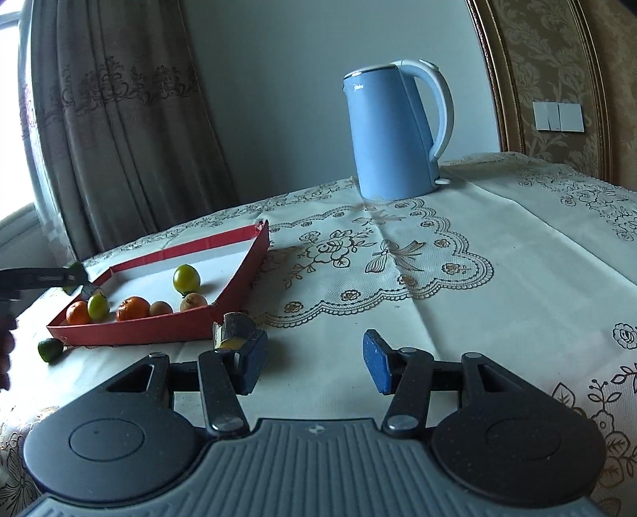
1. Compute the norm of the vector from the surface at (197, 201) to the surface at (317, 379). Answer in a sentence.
Measured point to point, the surface at (197, 201) and the surface at (317, 379) are 51.1 inches apart.
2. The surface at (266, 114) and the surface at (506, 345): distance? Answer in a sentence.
The Euclidean distance from the surface at (266, 114) to the surface at (506, 345) measures 50.7 inches.
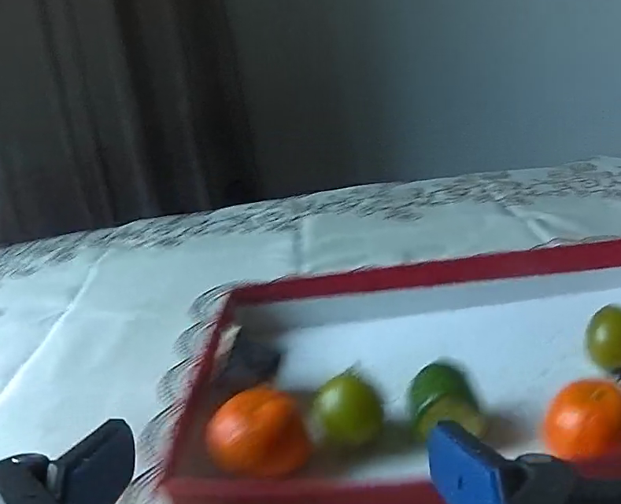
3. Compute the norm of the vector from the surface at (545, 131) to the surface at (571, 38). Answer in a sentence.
Measured point to point, the surface at (545, 131) and the surface at (571, 38) are 8.2 inches apart.
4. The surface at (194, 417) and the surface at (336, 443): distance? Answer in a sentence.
The Euclidean distance from the surface at (194, 417) to the surface at (336, 443) measures 2.7 inches.
